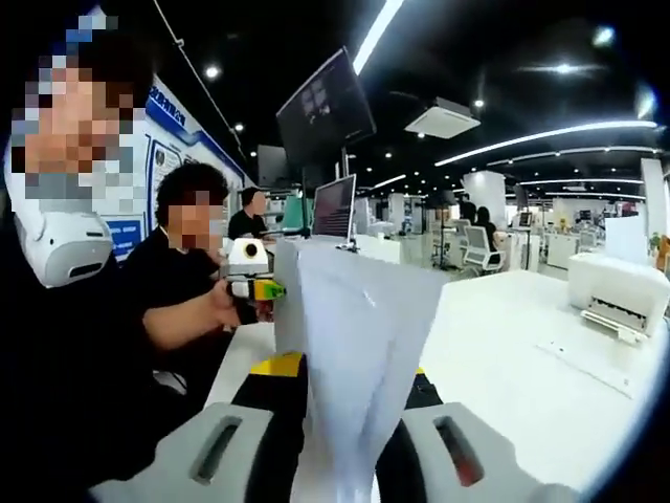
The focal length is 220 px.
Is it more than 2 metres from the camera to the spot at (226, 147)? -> Yes.
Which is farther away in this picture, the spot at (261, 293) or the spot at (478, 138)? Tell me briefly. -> The spot at (478, 138) sits farther back.
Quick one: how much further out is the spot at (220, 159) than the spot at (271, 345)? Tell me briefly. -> Looks like 3.02 metres.
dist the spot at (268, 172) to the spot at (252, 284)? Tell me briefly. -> They're about 1.47 metres apart.
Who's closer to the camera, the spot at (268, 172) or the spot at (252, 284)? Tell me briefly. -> Closer: the spot at (252, 284)
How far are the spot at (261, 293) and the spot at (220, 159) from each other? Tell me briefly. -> About 4.14 metres, straight-line.
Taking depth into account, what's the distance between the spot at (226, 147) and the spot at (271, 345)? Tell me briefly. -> Estimated: 4.44 metres.
